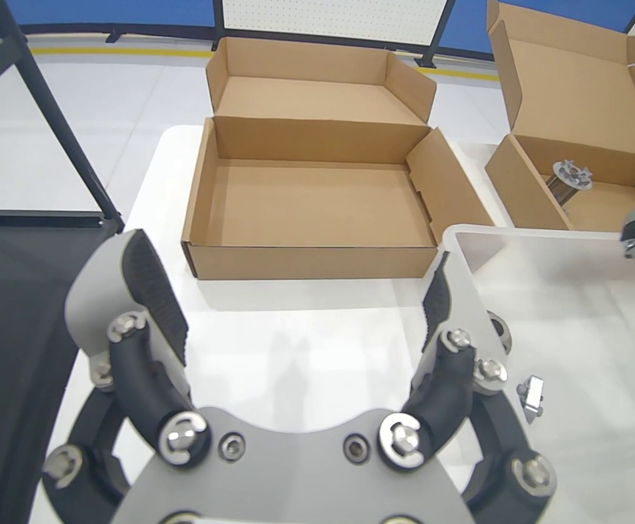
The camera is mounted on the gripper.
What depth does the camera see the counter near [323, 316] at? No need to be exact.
32cm.

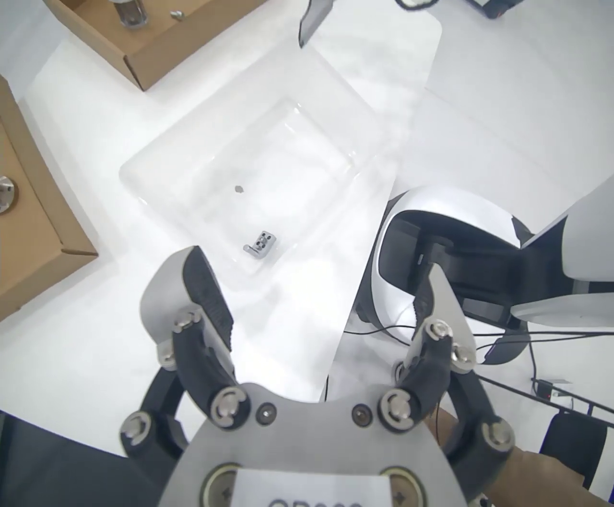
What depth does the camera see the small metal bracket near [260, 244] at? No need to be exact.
36cm.

